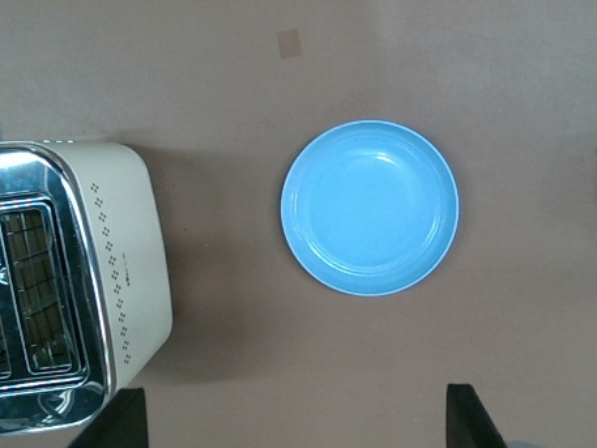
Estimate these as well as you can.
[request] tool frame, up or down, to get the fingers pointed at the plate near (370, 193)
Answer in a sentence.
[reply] For pointing at the plate near (370, 193), the required vertical shift in the gripper's frame is up.
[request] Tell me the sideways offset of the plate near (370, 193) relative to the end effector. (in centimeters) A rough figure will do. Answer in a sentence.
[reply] Relative to the jaws, the side-to-side position of the plate near (370, 193) is 5 cm to the right.
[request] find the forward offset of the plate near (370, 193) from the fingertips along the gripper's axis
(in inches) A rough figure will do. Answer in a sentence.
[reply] Along the gripper's pointing direction, the plate near (370, 193) lies ahead of the fingertips by 17 in.
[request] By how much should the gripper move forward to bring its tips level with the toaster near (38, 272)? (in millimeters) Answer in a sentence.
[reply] Depth-wise, along the approach, the toaster near (38, 272) lies in front of the fingers by 272 mm.
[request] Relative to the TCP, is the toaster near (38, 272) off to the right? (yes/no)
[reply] no
